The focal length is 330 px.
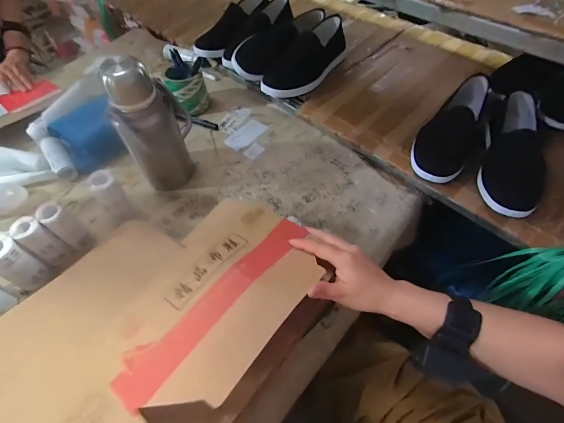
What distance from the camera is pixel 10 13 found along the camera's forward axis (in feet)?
3.454

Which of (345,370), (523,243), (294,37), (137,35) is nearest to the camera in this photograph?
(523,243)

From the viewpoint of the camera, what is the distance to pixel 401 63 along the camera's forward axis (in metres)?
0.882

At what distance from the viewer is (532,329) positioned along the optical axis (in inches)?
14.45

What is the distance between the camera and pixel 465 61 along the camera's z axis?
86.5 cm

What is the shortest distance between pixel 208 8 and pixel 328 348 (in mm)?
1094

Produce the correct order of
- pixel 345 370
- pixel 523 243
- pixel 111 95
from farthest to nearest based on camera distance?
pixel 345 370 > pixel 523 243 > pixel 111 95

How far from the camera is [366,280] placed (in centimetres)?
39.9

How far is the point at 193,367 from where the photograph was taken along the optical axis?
0.341 meters

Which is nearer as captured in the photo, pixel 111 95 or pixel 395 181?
pixel 111 95

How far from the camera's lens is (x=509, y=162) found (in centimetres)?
57.8

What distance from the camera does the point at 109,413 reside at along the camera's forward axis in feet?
1.110

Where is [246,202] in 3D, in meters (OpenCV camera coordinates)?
(-0.058, -0.015, 0.537)

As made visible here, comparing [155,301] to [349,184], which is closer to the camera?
[155,301]

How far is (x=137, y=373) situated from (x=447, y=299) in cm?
36.5

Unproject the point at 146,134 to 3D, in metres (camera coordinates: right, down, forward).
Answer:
(-0.222, -0.127, 0.530)

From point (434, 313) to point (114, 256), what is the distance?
0.454 m

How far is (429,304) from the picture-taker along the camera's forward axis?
15.52 inches

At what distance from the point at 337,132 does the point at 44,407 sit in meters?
0.650

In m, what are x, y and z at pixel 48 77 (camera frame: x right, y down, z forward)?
(-0.698, -0.400, 0.965)

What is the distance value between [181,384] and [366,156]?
0.544 m

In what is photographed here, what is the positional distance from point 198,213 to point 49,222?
232mm

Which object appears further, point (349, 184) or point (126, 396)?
point (349, 184)
